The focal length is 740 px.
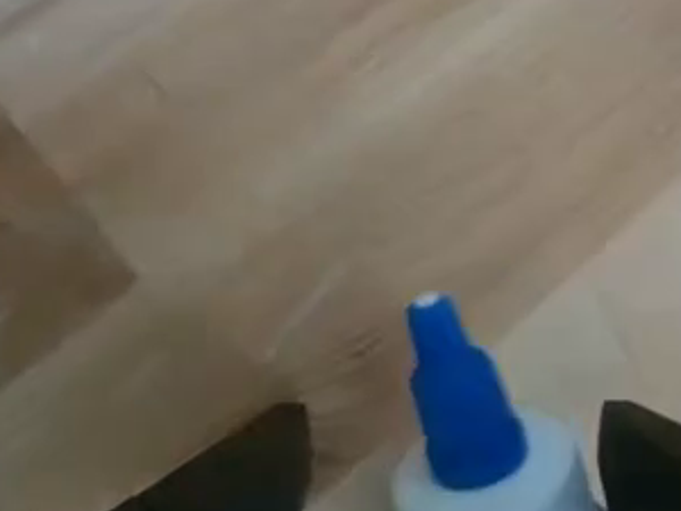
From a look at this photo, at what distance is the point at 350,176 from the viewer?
4.20 inches

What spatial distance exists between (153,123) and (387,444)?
0.195 ft

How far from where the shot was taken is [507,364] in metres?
0.123

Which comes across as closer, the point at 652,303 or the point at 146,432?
the point at 146,432

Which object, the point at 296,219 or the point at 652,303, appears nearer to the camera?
the point at 296,219

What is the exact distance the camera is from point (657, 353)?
13.7cm

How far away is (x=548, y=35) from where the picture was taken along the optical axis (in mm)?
116

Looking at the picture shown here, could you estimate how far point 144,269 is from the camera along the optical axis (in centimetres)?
9.7

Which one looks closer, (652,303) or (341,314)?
(341,314)

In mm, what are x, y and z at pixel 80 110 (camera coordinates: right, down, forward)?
(-31, -17, 92)

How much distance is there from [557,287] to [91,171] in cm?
7.6

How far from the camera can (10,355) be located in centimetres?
9.2

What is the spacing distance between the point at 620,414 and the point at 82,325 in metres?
0.072

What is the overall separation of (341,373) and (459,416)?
2.2 cm

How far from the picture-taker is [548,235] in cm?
12.2

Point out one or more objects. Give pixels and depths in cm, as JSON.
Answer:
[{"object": "blue-capped bottle", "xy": [491, 509], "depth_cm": 9.3}]

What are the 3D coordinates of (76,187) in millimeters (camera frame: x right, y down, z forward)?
(-32, -8, 93)

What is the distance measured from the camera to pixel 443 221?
0.114 meters
